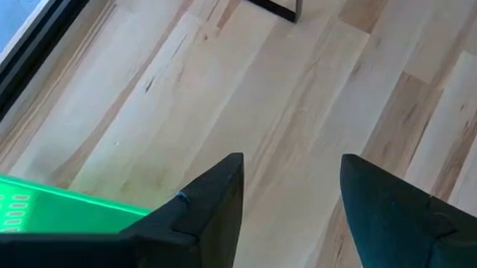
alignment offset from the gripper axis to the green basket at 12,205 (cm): 23.1 to the left, then 11.6 down
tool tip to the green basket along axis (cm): 14.1
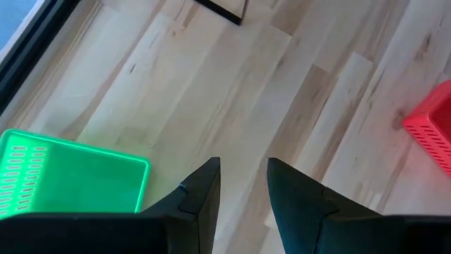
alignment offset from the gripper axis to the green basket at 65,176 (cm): 21.6 to the left, then 9.9 down
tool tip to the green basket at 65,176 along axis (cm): 15.2
